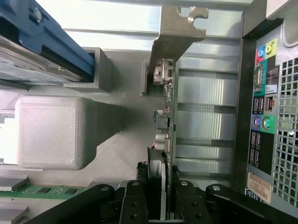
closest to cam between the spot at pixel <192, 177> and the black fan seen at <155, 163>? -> the black fan seen at <155, 163>
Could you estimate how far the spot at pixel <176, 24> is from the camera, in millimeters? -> 92 millimeters
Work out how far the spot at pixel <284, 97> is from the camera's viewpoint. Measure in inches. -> 5.8 inches
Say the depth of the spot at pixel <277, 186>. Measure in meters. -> 0.151 meters
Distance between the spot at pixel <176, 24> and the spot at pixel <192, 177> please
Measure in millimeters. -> 174 millimeters
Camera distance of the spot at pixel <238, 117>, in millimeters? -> 196 millimeters
